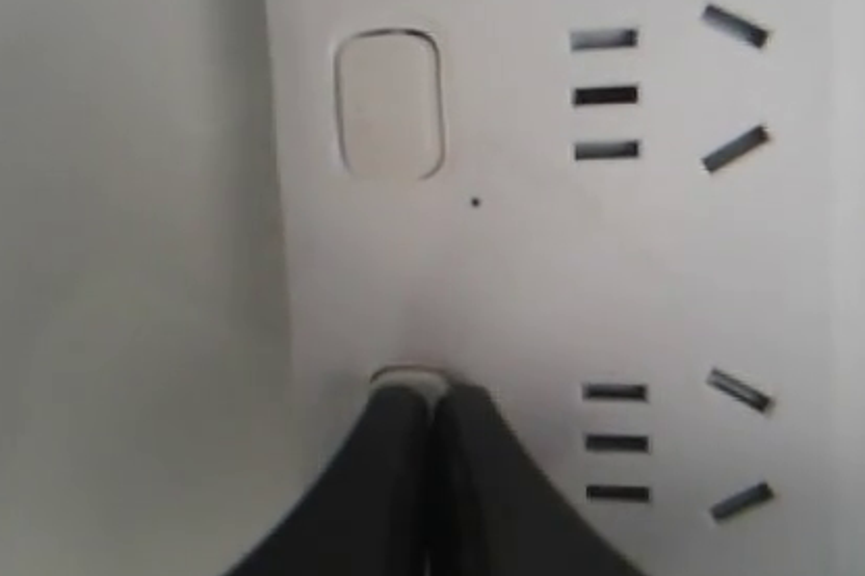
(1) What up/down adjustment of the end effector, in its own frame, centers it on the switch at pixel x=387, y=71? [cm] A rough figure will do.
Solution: up: 5
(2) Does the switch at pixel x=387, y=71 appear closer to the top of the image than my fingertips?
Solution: yes
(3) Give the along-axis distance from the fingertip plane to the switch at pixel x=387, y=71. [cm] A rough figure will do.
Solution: 2
